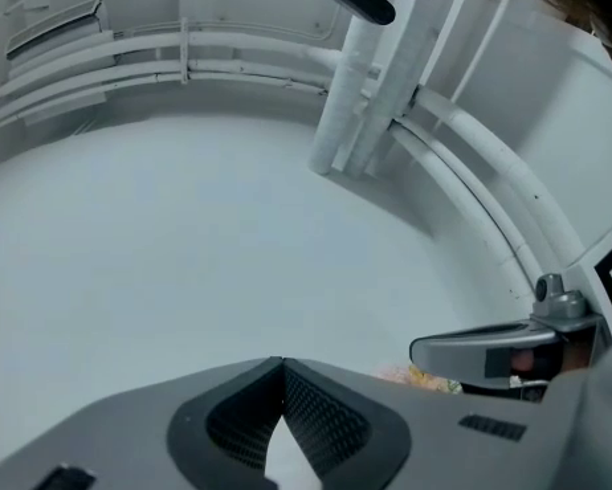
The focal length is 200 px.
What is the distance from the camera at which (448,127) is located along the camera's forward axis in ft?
2.74

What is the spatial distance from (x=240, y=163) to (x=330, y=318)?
2.567 ft

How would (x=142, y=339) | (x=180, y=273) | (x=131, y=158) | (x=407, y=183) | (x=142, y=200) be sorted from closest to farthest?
(x=142, y=339) < (x=180, y=273) < (x=142, y=200) < (x=131, y=158) < (x=407, y=183)

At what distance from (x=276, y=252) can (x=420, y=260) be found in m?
0.65

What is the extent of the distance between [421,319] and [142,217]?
1.06 m

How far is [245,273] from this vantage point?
56.6 centimetres

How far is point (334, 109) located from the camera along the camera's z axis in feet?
2.54

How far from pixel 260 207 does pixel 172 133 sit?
2.603 ft

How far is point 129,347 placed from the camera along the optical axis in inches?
13.37

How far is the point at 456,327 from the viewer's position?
68.4 centimetres

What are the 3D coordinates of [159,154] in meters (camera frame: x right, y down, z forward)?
(-0.697, -0.465, 0.792)

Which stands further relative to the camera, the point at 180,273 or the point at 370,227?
the point at 370,227

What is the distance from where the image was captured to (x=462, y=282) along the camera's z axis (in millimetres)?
846

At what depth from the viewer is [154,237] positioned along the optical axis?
53.9 centimetres

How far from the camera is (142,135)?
2.829ft

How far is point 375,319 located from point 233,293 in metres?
0.45

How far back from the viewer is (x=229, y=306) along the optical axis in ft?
1.62

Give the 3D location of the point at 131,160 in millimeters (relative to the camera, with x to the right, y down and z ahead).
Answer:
(-812, -429, 721)

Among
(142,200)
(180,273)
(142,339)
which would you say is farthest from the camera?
(142,200)

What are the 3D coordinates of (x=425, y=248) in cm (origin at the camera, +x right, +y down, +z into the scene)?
(58.6, 0.8, 92.1)

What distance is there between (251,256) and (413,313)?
0.61m

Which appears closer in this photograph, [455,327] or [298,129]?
[455,327]

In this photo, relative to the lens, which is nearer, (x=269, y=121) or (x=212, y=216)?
(x=212, y=216)
